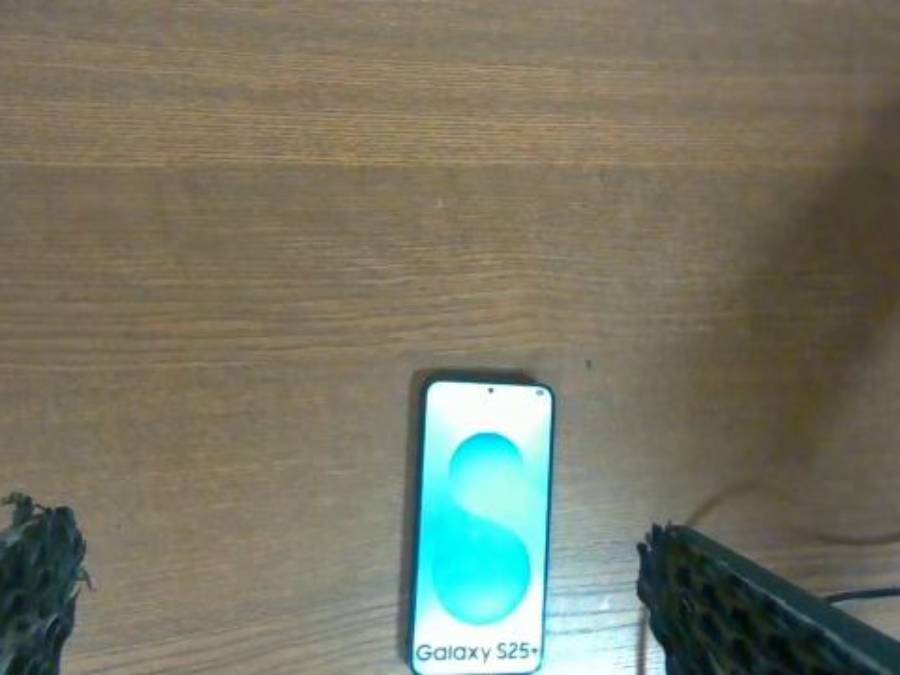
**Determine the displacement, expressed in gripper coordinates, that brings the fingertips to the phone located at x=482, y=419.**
5.9 cm to the right, 11.4 cm down, 20.9 cm forward.

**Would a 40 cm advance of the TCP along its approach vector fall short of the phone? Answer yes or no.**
No.

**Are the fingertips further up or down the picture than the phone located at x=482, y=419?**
Down.

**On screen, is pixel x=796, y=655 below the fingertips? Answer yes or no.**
Yes.

